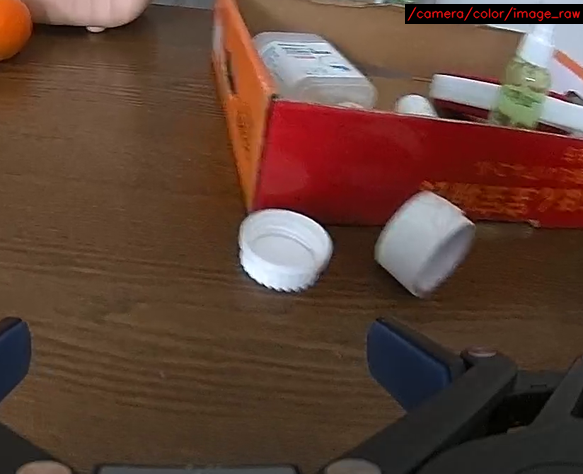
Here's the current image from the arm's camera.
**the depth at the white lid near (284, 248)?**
approximately 0.244 metres

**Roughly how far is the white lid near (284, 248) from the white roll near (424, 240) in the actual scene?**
approximately 0.064 metres

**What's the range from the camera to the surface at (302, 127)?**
approximately 0.240 metres

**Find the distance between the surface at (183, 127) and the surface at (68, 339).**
approximately 0.184 metres

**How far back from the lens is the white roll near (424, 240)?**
approximately 0.235 metres

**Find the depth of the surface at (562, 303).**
approximately 0.278 metres

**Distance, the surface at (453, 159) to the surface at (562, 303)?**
approximately 0.108 metres

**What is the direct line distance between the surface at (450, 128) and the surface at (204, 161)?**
approximately 0.146 metres

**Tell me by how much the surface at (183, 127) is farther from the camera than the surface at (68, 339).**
approximately 0.142 metres

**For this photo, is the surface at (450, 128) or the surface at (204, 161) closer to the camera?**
the surface at (450, 128)

